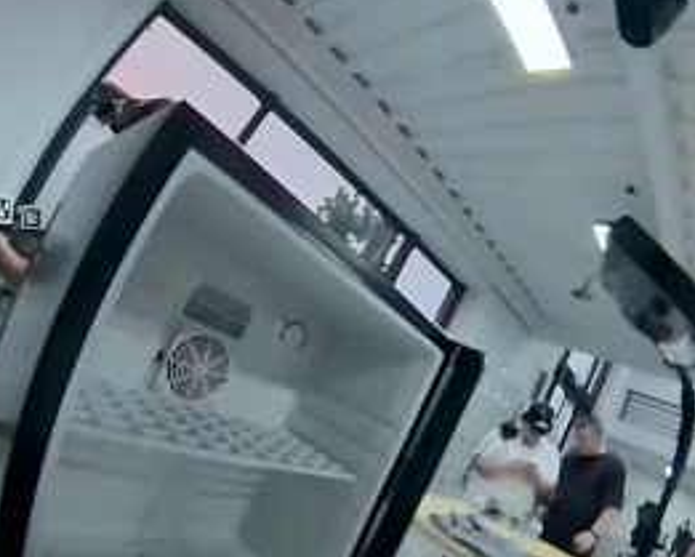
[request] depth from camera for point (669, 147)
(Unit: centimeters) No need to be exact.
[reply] 147 centimeters
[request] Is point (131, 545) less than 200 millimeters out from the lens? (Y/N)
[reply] N
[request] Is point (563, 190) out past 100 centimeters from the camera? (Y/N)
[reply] Y
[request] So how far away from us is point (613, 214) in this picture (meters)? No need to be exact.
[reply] 2.25 meters
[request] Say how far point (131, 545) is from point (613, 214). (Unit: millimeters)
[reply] 2763 millimeters
